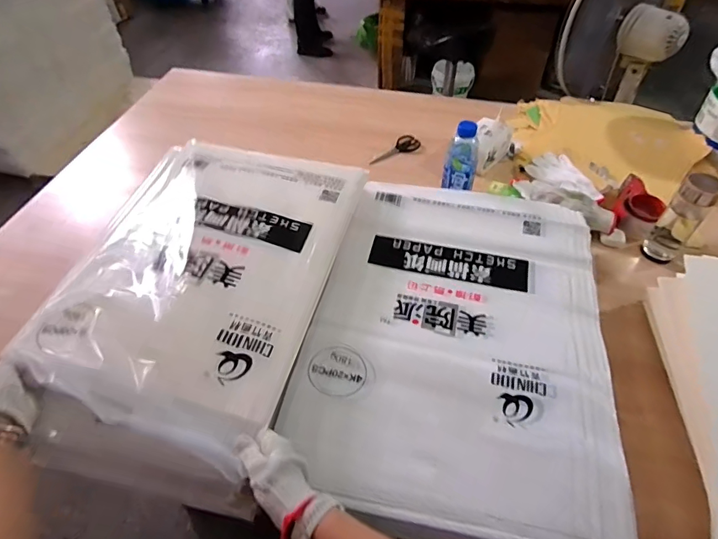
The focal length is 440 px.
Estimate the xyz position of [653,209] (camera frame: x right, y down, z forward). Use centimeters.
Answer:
(63.4, -12.9, 94.5)

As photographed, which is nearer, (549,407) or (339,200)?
(549,407)

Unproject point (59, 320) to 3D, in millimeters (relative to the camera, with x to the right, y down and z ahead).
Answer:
(-419, 72, 619)

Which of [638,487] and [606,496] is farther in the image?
[638,487]

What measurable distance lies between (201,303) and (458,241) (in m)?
0.462

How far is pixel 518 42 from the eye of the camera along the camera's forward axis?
2.437 m

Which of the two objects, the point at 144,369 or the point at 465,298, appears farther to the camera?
the point at 465,298

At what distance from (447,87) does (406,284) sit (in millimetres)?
1679

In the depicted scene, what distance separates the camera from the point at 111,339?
589mm

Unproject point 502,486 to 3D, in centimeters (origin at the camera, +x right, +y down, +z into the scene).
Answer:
(18.5, 27.9, 56.6)

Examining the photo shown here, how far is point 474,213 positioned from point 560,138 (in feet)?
1.585

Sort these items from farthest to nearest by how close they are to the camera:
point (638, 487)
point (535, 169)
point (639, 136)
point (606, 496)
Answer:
point (639, 136)
point (535, 169)
point (638, 487)
point (606, 496)

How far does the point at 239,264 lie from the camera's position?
67.7 centimetres

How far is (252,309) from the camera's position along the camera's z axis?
0.631 metres

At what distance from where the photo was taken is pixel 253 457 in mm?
514

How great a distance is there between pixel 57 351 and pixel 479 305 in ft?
2.011

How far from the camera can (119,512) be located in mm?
1233

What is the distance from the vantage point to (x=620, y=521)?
1.735 ft

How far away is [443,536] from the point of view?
0.552 metres

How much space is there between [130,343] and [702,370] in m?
0.848

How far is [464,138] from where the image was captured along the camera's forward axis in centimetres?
89.8

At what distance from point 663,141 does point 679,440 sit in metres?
0.856

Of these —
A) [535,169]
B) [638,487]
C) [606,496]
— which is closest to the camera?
[606,496]
